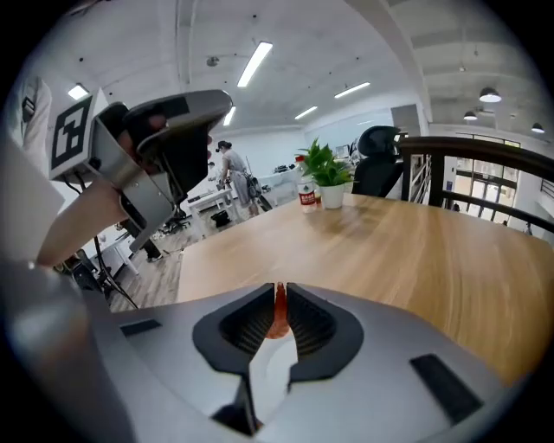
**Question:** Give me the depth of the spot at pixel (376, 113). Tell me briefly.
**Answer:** About 3205 mm.

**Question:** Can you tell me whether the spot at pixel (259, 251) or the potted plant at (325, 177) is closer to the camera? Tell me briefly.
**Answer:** The spot at pixel (259, 251), it seems.

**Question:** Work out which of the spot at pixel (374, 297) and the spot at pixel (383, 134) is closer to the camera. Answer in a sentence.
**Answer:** The closer one is the spot at pixel (374, 297).

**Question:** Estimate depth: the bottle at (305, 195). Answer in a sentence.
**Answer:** That's 526 mm.

